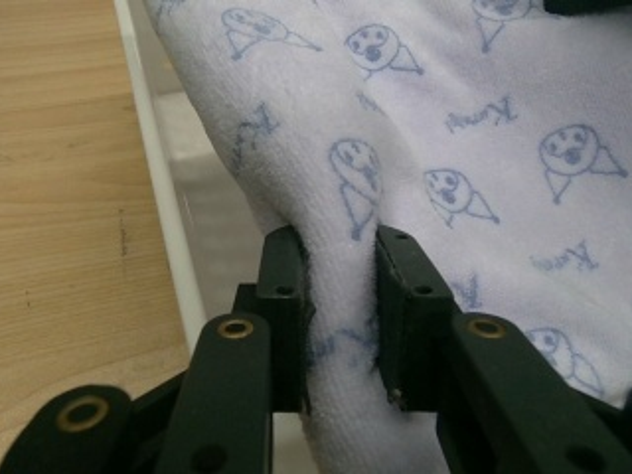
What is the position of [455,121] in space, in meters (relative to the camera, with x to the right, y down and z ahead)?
(0.048, -0.040, 0.151)

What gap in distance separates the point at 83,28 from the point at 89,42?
0.78 inches

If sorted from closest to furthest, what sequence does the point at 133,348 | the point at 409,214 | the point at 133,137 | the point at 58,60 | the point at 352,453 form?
the point at 352,453 → the point at 409,214 → the point at 133,348 → the point at 133,137 → the point at 58,60

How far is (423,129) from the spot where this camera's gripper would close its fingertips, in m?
0.062

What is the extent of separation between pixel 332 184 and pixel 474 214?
6.0 centimetres

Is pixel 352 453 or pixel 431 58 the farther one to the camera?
pixel 431 58

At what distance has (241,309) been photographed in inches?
3.29

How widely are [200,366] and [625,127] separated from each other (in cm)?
16.2

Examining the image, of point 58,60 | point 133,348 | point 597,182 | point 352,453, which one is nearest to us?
point 352,453

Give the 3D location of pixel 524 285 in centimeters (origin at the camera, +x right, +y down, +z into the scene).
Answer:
(5.8, 1.3, 12.2)

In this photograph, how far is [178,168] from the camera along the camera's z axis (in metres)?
0.239

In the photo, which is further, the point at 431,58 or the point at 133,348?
the point at 133,348

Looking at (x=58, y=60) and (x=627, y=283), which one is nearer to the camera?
(x=627, y=283)

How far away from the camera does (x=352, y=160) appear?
9.5 cm

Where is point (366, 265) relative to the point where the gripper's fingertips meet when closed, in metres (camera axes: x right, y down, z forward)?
(0.007, -0.001, -0.021)

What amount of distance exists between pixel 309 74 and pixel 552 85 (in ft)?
0.333

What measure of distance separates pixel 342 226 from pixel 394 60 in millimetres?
90

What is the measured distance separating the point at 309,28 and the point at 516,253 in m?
0.091

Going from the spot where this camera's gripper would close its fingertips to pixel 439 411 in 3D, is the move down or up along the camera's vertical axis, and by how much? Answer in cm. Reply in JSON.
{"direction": "down", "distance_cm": 2.4}

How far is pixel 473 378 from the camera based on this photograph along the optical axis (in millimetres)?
63

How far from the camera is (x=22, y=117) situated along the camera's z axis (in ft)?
0.814

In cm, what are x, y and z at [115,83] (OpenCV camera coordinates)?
(-13.3, -10.1, 27.5)

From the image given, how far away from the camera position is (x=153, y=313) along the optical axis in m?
0.190

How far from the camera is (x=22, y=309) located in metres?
0.183

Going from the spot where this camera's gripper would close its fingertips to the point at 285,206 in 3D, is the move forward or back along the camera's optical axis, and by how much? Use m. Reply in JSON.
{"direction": "back", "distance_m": 0.019}

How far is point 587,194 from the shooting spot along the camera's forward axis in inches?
5.79

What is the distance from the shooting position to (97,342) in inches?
7.06
